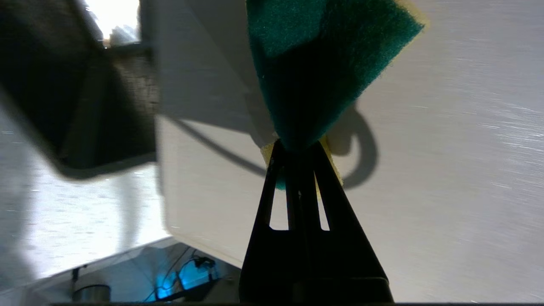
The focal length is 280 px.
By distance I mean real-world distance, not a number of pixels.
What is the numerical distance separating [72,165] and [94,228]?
0.068m

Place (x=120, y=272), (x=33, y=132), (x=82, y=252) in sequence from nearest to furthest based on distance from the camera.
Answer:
(x=33, y=132) < (x=82, y=252) < (x=120, y=272)

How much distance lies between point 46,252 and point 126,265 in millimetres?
1523

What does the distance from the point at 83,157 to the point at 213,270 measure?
1827 millimetres

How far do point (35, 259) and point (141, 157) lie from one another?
5.49 inches

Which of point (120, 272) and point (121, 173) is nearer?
point (121, 173)

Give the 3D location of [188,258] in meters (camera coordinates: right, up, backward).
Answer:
(-0.510, -0.621, -1.699)

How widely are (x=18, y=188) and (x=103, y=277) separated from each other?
164.5 cm

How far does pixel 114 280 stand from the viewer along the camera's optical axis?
155.8cm

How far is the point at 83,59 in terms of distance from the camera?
292mm

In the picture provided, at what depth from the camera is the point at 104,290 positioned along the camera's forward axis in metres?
1.533

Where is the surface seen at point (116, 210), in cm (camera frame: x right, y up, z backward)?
(-13.4, -4.5, -23.8)

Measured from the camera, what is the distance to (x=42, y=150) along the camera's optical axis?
0.186m

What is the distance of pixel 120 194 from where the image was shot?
22.7cm

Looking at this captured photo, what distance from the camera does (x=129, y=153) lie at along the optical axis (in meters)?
0.218

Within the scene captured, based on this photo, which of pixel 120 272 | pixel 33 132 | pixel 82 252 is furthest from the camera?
pixel 120 272

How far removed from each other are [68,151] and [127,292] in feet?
5.934

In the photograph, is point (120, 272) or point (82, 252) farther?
point (120, 272)

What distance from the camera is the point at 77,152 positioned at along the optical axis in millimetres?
210

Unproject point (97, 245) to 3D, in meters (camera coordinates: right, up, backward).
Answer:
(-0.163, -0.082, -0.257)

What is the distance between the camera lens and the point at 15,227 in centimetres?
21.3

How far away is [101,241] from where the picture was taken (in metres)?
0.255

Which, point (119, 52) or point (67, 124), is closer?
point (67, 124)
